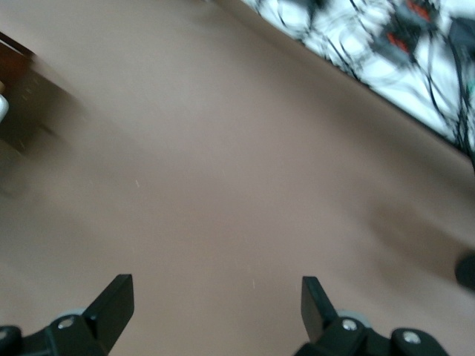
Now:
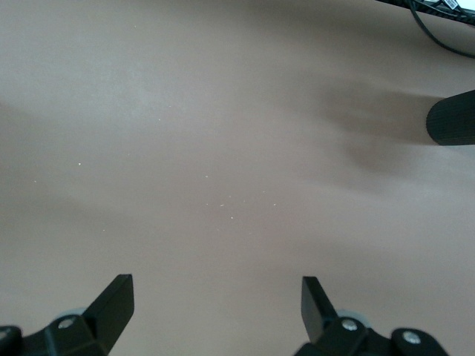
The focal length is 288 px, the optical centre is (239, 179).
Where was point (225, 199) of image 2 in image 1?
[254, 264]
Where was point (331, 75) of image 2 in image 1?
[386, 191]
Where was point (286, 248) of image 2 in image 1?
[291, 329]
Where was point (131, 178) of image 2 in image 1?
[178, 213]
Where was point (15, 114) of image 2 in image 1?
[100, 119]
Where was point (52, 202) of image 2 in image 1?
[98, 207]
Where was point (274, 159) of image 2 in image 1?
[311, 245]
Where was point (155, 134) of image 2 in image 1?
[215, 183]
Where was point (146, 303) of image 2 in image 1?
[144, 332]
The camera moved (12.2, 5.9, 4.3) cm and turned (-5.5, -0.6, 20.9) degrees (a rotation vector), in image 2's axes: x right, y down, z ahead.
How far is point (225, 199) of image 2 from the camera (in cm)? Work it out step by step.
Same point in image 1: (254, 264)
Lens distortion: small
Corrected for the turn = (254, 264) rotated by (5.5, 0.6, -20.9) degrees = (280, 224)
Parallax in x = 280 - 225 = 55 px
Pixels from centre = 280 - 239 = 41 px
Depth = (focal length · move right - pixels from centre · move ahead) / parallax = (288 · 12.2 - 41 · 4.3) / 55 = (3513.6 - 176.3) / 55 = 3337.3 / 55 = 60.7 cm
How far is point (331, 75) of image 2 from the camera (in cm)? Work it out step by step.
Same point in image 1: (386, 191)
Lens distortion: small
Corrected for the turn = (386, 191) rotated by (5.5, 0.6, -20.9) degrees = (381, 109)
Parallax in x = 381 - 331 = 50 px
Pixels from centre = 381 - 239 = 142 px
Depth = (focal length · move right - pixels from centre · move ahead) / parallax = (288 · 12.2 - 142 · 4.3) / 50 = (3513.6 - 610.6) / 50 = 2903 / 50 = 58.1 cm
